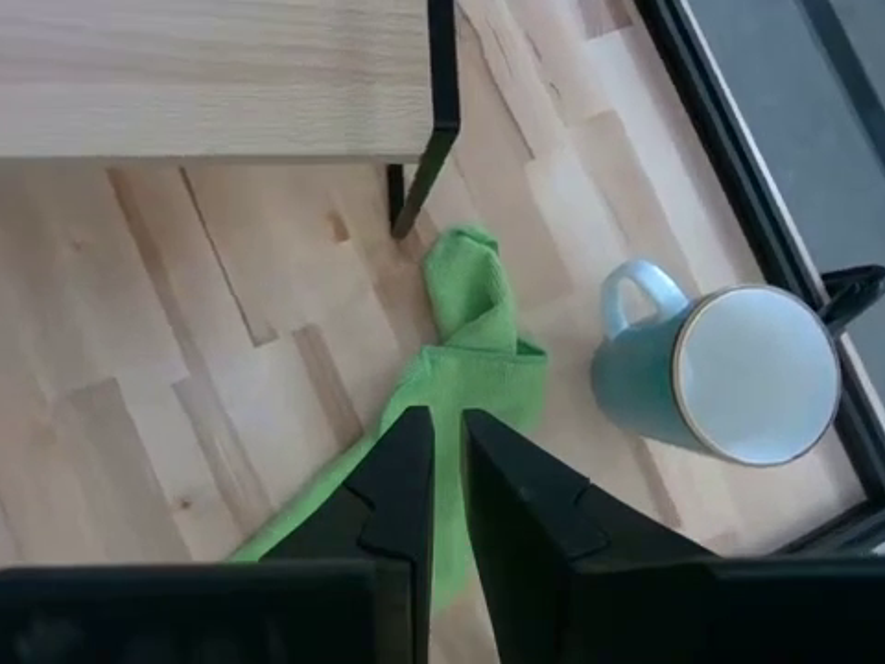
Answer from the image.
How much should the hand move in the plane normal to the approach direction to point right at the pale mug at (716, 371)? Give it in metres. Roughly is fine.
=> right: 0.15 metres, then down: 0.07 metres
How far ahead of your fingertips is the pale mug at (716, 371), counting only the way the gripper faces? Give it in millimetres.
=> 182 millimetres
